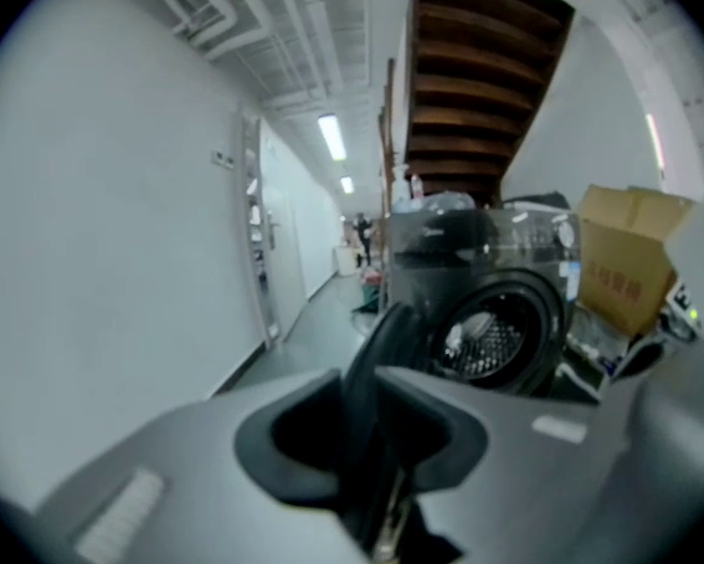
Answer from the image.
Question: Distance from camera to the spot at (352,165): does it exceed 25 feet?
Answer: no

Question: Distance from camera to the spot at (298,215): does it exceed 12 feet?
Answer: no

Question: Distance from camera to the spot at (447,218): does it exceed 2 feet?
Answer: no

Question: Distance from camera to the spot at (332,165): does it exceed 6 feet?
Answer: yes

